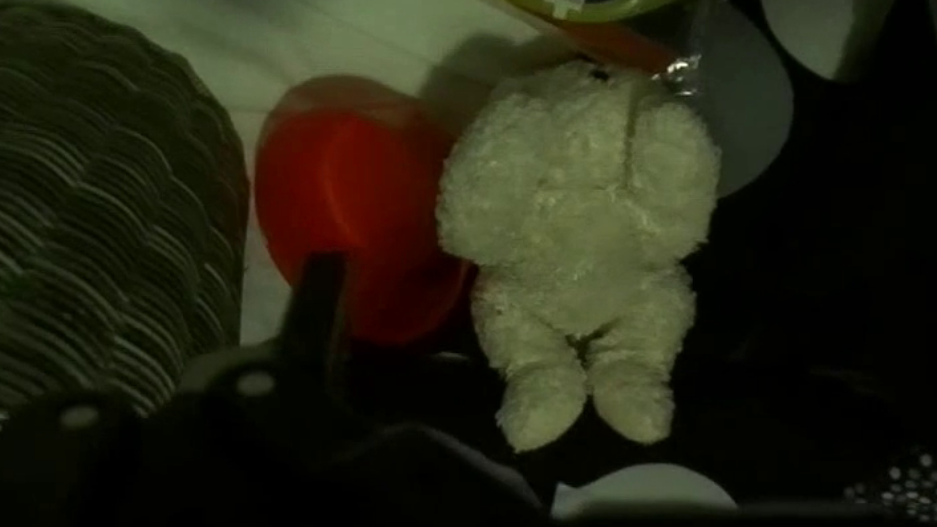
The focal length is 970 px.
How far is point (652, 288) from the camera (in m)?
0.446
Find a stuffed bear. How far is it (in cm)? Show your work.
Position in the image: (584, 227)
Opposite edges: (528, 451), (602, 66)
Size in pixels = √((602 - 528)² + (451 - 66)²) = 392 px
Physical size ≈ 17.7 cm
Depth = focal length · physical size / size in pixels = 970 · 17.7 / 392 = 43.8 cm
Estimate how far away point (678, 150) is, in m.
0.390
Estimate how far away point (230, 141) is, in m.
0.479
